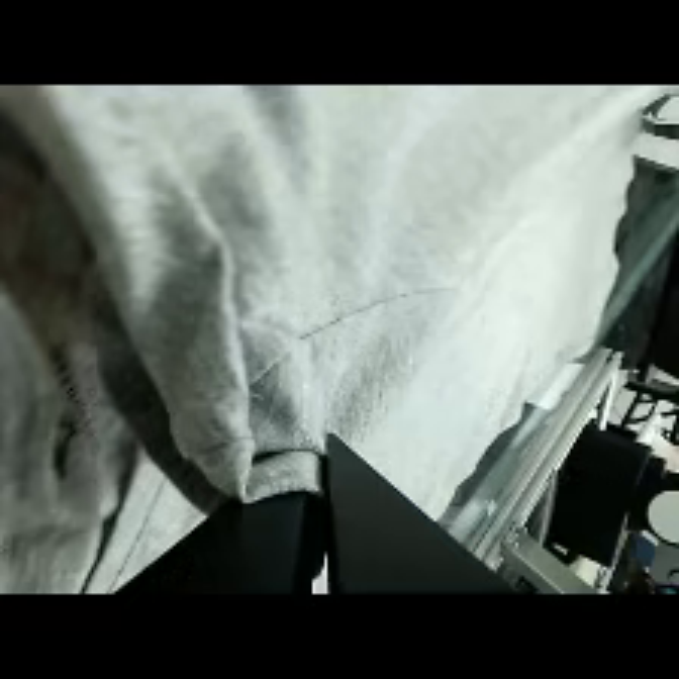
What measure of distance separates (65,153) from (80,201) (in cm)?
1.3

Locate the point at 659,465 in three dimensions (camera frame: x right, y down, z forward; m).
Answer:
(0.349, 0.117, 0.742)

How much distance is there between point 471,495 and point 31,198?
476 millimetres

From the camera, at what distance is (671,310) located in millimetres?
1687

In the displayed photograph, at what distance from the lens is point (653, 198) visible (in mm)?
896

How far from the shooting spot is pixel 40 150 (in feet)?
0.54

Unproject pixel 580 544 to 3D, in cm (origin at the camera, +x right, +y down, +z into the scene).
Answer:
(27.9, 20.4, 77.0)

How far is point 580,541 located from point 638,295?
1.205ft

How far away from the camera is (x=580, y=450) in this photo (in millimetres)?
754

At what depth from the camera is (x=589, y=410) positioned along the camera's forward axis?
0.80 m

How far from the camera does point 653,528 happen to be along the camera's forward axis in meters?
0.71

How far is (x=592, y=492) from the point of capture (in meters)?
0.74

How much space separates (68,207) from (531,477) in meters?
0.62

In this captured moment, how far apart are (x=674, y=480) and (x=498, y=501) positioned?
0.20m

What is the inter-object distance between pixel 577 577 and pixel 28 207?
0.59 meters

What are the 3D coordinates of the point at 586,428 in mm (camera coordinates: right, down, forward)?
(290, 84, 781)

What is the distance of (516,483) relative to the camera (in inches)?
27.40

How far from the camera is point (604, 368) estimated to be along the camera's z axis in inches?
33.91
